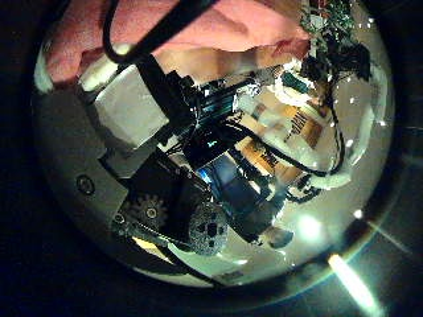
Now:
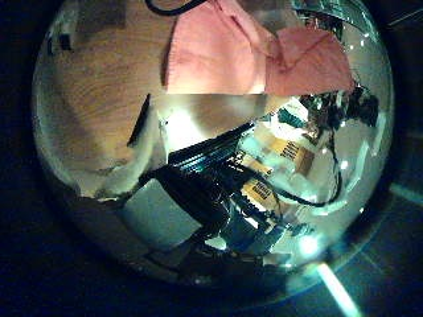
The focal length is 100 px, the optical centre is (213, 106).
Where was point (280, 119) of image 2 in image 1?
[285, 83]
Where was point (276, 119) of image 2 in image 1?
[281, 83]
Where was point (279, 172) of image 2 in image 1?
[274, 128]
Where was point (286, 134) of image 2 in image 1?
[291, 99]
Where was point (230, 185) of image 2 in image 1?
[225, 140]
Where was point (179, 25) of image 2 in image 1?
out of view
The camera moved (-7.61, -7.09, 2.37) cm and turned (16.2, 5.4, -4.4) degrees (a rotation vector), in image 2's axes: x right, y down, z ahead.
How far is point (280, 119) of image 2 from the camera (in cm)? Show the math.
Same point in image 1: (285, 83)
Lens distortion: too large to triangulate
Depth ≈ 109.7 cm
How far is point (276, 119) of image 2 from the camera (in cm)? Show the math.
Same point in image 1: (281, 83)
Lens distortion: too large to triangulate
Depth ≈ 107.5 cm
